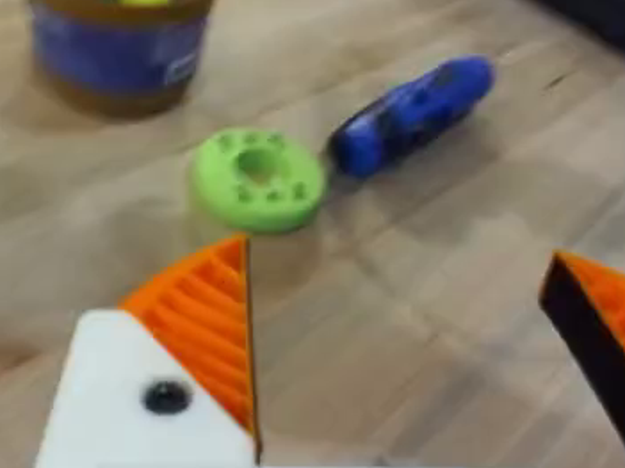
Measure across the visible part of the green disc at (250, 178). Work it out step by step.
Real size ≈ 8.8 cm
Edge pixels: (192, 164), (322, 197)
Size in the image = sqrt((322 - 192)^2 + (197 - 164)^2) = 134 px
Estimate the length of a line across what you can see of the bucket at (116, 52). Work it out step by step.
Real size ≈ 11.5 cm
Edge pixels: (31, 14), (207, 14)
Size in the image = 207 - 31 = 176 px
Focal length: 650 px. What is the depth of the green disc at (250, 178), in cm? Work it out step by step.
Distance = focal length * real size / size in the image = 650 * 8.8 / 134 = 42.7 cm
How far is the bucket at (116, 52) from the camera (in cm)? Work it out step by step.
Distance = focal length * real size / size in the image = 650 * 11.5 / 176 = 42.5 cm
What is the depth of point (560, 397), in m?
0.39
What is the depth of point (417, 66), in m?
0.61
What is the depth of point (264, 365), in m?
0.36
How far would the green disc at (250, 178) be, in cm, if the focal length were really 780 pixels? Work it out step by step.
Distance = focal length * real size / size in the image = 780 * 8.8 / 134 = 51.2 cm
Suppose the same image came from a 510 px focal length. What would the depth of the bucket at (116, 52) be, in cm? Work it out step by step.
Distance = focal length * real size / size in the image = 510 * 11.5 / 176 = 33.3 cm
